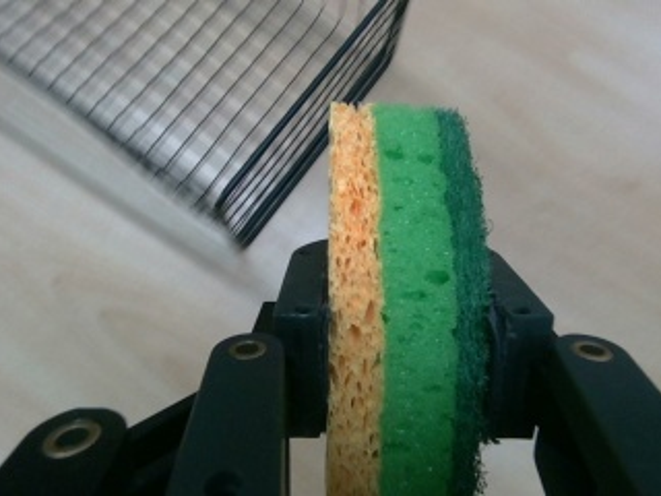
Would you say point (410,50) sits under 48 centimetres away from the camera? Write 1 for yes and 0 for no. -> 1
Estimate the distance from the camera to point (219,337). (Unit: centimeters) A rough figure will do. Write numbers in words. -> twenty-two centimetres
Tell me which of point (143,273) and point (407,323) is more distant from the lens. -> point (143,273)
